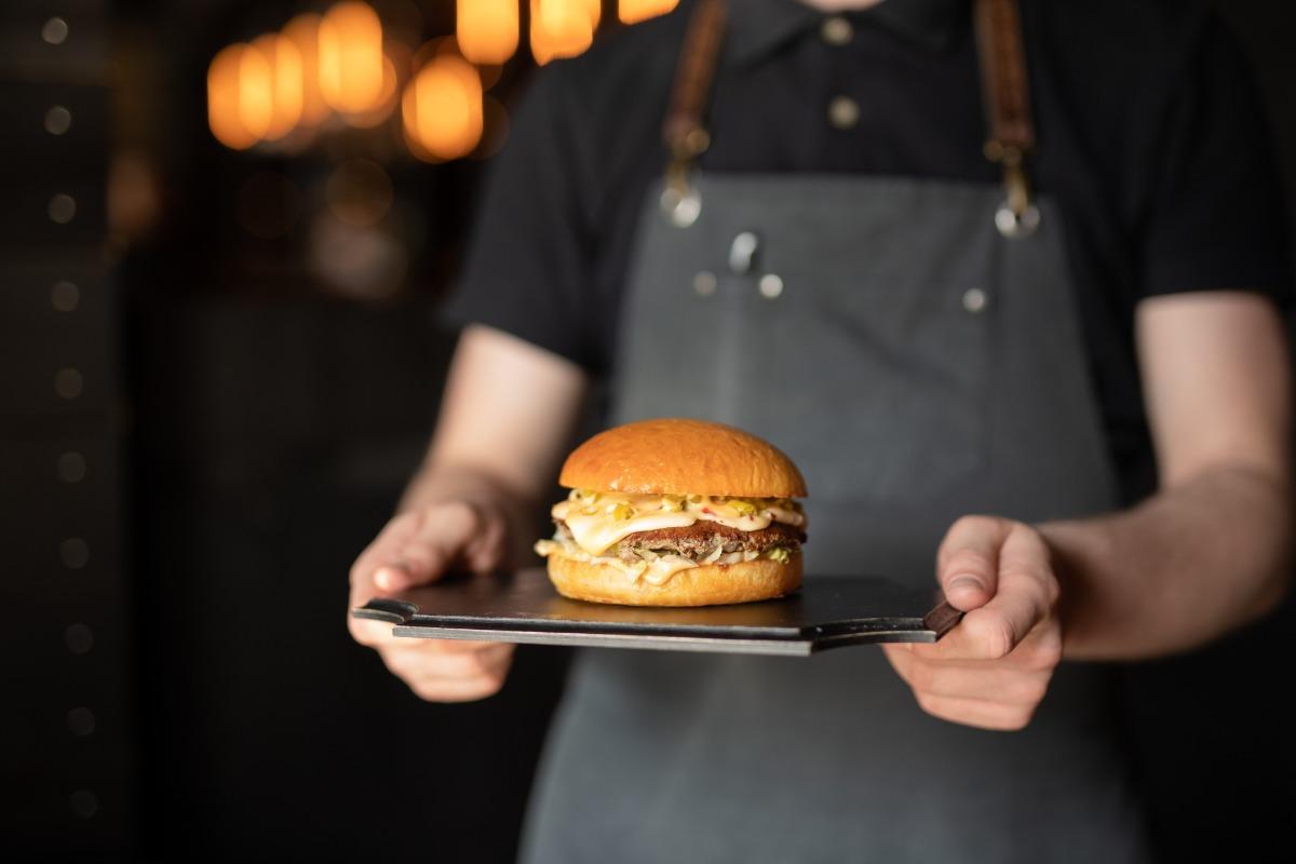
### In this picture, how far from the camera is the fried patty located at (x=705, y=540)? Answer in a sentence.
I'd estimate 98 cm.

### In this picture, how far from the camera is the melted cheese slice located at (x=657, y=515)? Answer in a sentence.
I'd estimate 98 cm.

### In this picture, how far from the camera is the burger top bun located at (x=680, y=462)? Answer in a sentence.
I'd estimate 97 cm.

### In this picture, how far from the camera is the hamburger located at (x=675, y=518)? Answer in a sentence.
I'd estimate 98 cm.

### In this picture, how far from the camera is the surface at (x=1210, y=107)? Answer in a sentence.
I'd estimate 112 cm.

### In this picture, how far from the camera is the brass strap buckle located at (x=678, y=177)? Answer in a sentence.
I'd estimate 117 cm.

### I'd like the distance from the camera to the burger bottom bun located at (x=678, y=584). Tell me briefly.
Maybe 97 cm.

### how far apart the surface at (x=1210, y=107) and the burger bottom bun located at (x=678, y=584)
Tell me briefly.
39 cm or so.

